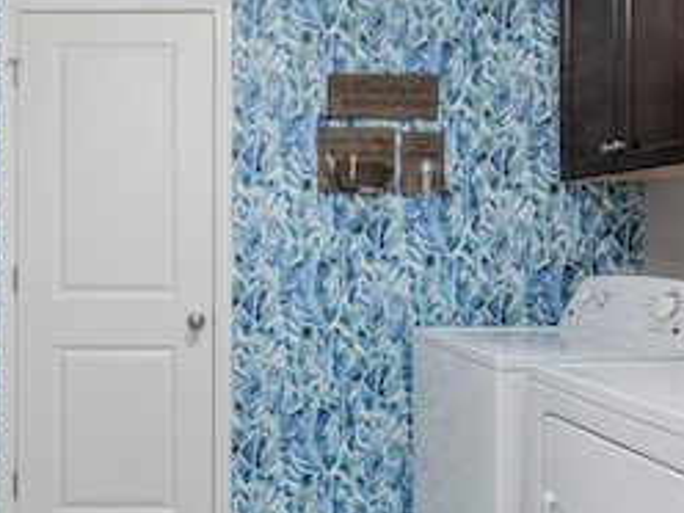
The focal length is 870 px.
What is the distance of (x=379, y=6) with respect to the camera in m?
3.29

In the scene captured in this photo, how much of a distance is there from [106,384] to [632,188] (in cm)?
208

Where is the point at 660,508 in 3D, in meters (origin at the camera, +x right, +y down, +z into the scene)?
(0.54, 0.44, 1.63)

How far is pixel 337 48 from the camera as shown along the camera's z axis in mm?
3260

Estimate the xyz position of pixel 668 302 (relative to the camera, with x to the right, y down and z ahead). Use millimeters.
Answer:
(912, 133, 2722)

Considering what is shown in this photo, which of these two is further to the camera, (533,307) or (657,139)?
(533,307)

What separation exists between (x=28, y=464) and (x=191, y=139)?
52.7 inches

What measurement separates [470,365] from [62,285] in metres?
1.48

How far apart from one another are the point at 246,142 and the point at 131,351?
0.88 meters

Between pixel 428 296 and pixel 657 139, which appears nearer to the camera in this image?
pixel 657 139

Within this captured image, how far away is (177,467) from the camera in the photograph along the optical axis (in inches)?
124

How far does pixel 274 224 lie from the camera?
322 centimetres

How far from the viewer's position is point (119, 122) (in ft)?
10.3

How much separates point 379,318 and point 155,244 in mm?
865

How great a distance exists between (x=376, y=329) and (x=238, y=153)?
82cm

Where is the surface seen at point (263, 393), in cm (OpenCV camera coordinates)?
(-30, 50, 321)

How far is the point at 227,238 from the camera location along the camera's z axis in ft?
10.4

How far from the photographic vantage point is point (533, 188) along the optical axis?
11.2 feet

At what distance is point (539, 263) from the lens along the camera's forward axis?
3.40 metres

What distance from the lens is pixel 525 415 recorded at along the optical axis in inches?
91.2

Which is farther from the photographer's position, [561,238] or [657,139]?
[561,238]
